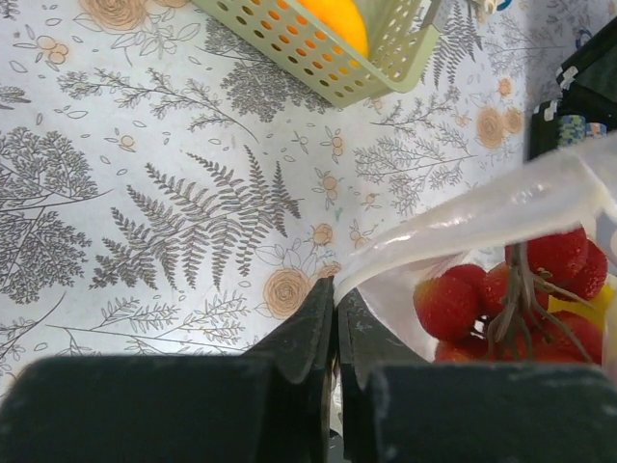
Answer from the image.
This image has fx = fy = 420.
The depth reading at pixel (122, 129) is 29 centimetres.
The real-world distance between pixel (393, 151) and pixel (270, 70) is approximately 13 centimetres.
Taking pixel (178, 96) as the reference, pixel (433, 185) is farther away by 10 centimetres.
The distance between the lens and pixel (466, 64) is 43 centimetres.
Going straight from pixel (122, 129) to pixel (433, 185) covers 28 centimetres.
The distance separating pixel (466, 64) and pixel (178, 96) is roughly 30 centimetres.
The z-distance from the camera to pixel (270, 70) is 33 centimetres.
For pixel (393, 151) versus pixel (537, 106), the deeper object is pixel (537, 106).
